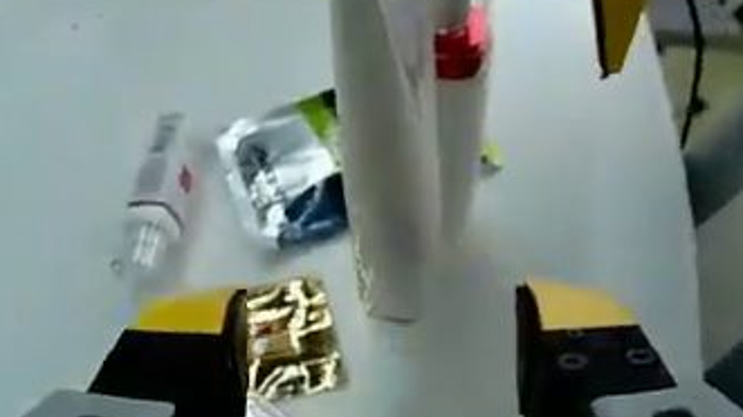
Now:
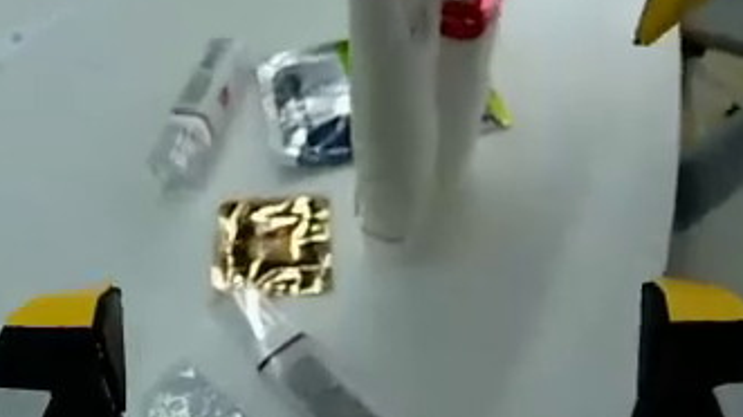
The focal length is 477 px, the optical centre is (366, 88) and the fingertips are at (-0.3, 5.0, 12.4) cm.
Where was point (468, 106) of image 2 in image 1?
[467, 151]
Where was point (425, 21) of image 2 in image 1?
[420, 55]
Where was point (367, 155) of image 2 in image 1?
[367, 223]
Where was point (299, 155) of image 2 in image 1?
[279, 235]
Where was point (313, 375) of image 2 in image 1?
out of view
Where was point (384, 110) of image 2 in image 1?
[384, 167]
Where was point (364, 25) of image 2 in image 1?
[354, 69]
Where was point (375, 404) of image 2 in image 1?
out of view
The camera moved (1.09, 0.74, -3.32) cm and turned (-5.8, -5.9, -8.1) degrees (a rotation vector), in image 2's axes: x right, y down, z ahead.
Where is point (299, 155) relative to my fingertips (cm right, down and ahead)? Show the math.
Match in image 1: (279, 235)
Lens distortion: too large to triangulate
Depth ≈ 29.3 cm
Right of the camera = (x − centre x) × depth ÷ focal length = (299 − 366) × 29.3 ÷ 477 = -4.1 cm
Down from the camera = (y − centre y) × depth ÷ focal length = (155 − 88) × 29.3 ÷ 477 = 4.1 cm
From the fingertips = (right, down, depth) − fingertips = (-4.1, 4.1, 29.3) − (-0.3, 5.0, 12.4) = (-3.8, -0.9, 16.9) cm
Between the fingers? no
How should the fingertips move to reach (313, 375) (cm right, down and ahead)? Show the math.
Match in image 1: out of view, so can't triangulate
Depth ≈ 17.0 cm
Right of the camera ≈ -2.2 cm
Down from the camera ≈ 11.8 cm
From the fingertips = (right, down, depth) − fingertips = (-2.2, 11.8, 17.0) − (-0.3, 5.0, 12.4) = (-1.9, 6.8, 4.6) cm
Between the fingers? no
